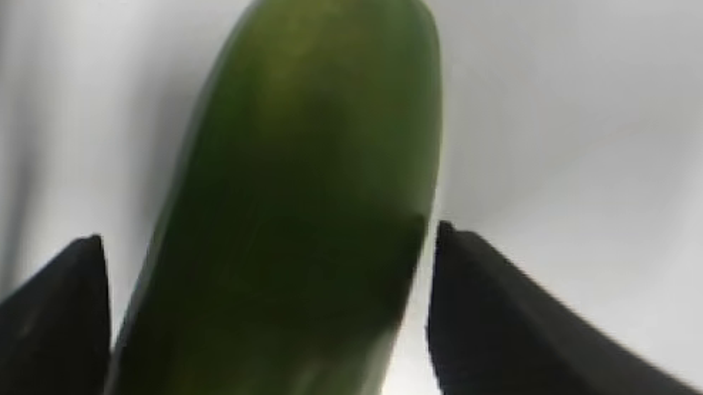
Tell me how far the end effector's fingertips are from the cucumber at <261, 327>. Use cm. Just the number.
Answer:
2.0
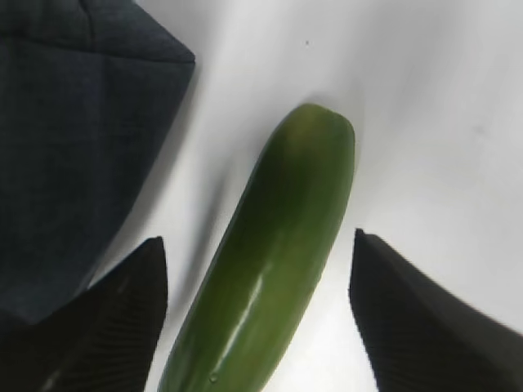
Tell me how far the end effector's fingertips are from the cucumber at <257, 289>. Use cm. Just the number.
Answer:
4.5
